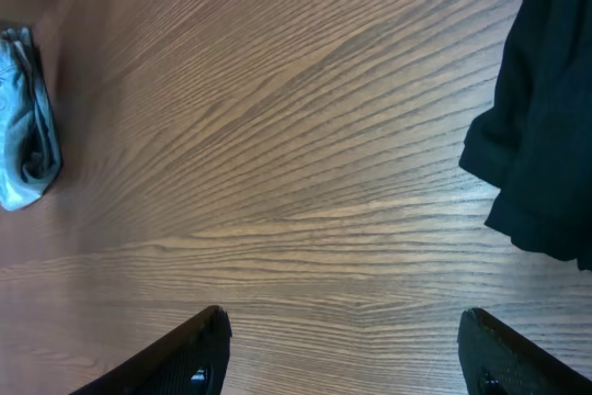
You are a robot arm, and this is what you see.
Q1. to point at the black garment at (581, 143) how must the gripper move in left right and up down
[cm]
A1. Right 11.0 cm / up 2.6 cm.

